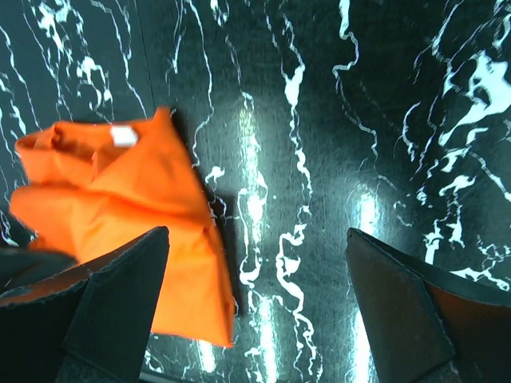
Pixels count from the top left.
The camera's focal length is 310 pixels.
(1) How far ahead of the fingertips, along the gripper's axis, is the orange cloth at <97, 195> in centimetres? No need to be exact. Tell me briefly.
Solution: 11 centimetres more.
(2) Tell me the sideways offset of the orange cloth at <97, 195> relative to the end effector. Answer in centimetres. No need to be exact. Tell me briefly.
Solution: From here, 15 centimetres to the left.
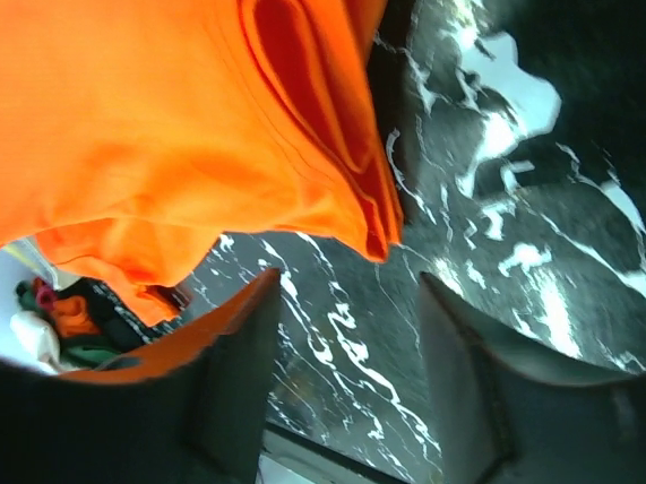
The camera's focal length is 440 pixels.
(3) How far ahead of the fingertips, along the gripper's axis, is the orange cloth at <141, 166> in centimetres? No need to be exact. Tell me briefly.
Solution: 10 centimetres more.
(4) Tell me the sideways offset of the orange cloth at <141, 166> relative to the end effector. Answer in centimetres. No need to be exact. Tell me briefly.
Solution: From here, 11 centimetres to the left.
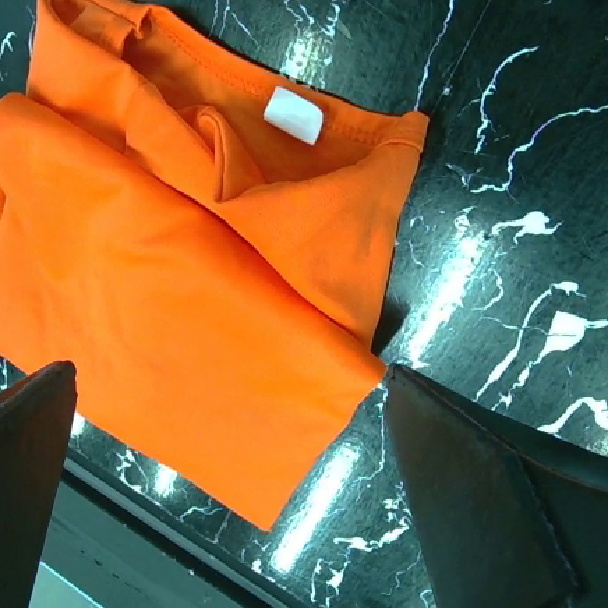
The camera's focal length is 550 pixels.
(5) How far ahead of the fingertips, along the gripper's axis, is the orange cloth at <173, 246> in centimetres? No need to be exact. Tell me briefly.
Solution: 10 centimetres more.
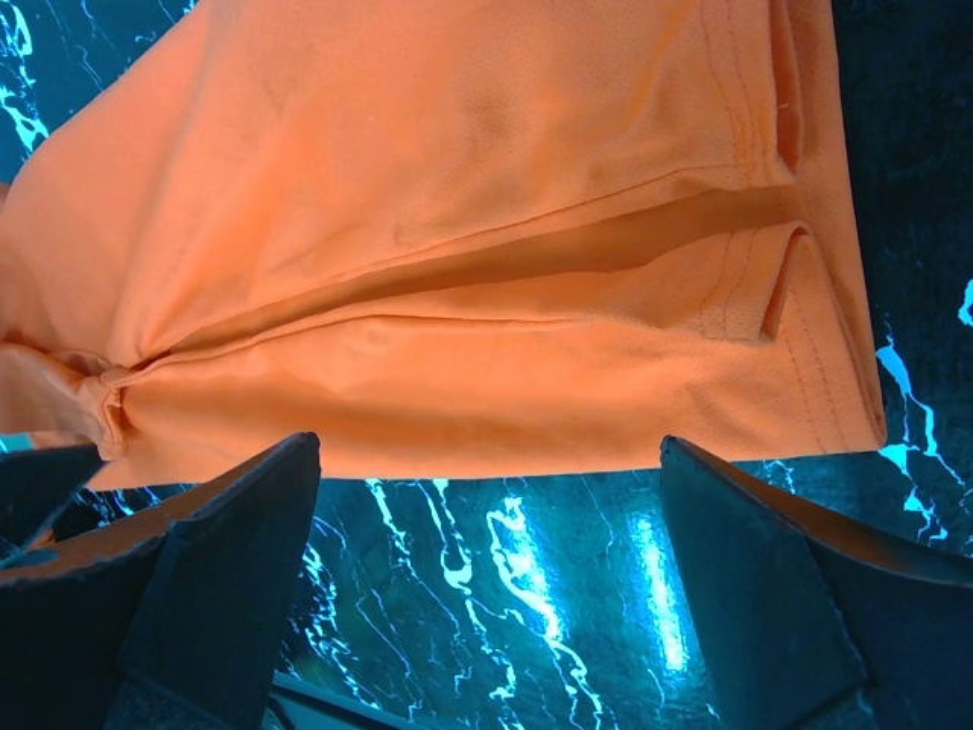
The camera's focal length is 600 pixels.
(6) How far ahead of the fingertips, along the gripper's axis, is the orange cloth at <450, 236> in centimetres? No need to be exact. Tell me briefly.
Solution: 9 centimetres more.
